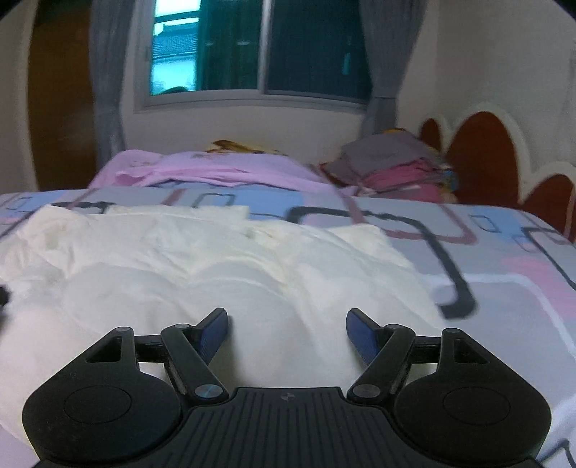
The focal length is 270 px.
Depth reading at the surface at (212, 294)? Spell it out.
fourteen centimetres
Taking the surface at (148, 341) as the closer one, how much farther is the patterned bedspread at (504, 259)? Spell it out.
twenty-seven centimetres
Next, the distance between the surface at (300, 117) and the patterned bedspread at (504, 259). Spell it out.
one hundred fifty-eight centimetres
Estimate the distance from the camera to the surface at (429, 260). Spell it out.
thirty-four centimetres
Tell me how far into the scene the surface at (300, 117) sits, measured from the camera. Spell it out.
one hundred sixty-three centimetres
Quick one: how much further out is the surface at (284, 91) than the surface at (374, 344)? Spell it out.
one hundred forty-seven centimetres
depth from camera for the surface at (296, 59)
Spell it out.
one hundred forty-six centimetres
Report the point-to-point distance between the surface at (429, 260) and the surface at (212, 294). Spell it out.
thirty-one centimetres
